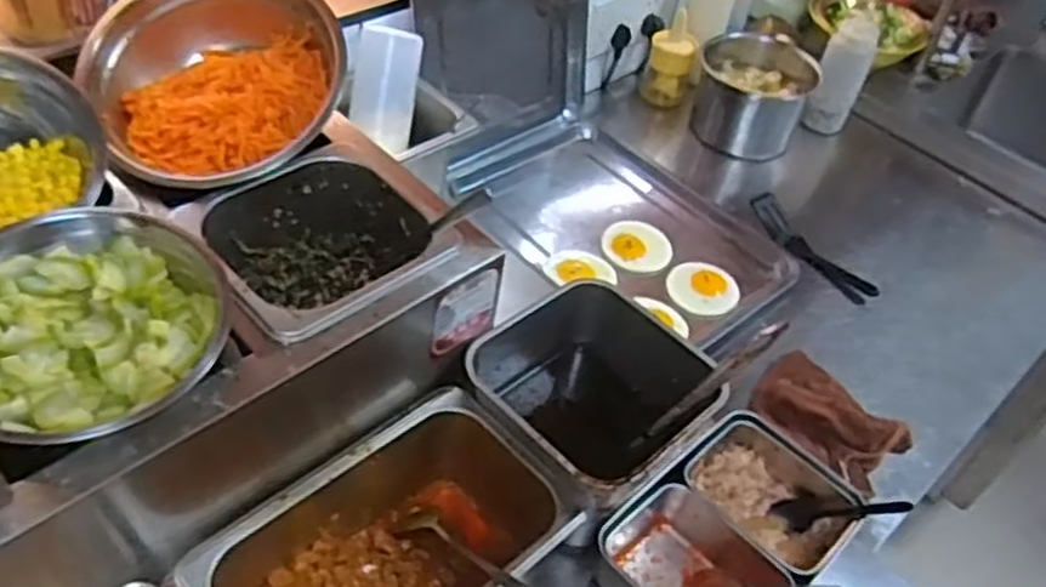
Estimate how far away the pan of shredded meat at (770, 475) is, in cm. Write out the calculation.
Edge pixels: (709, 432), (841, 548)
True size: about 15.8 cm
Apparent size = sqrt((841 - 709)^2 + (548 - 432)^2) = 176 px
Focal length: about 870 px
Depth = focal length * true size / apparent size = 870 * 15.8 / 176 = 78.1 cm
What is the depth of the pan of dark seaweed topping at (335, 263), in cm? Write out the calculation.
Edge pixels: (235, 290), (396, 189)
True size: about 15.1 cm
Apparent size = sqrt((396 - 235)^2 + (290 - 189)^2) = 190 px
Depth = focal length * true size / apparent size = 870 * 15.1 / 190 = 69.1 cm
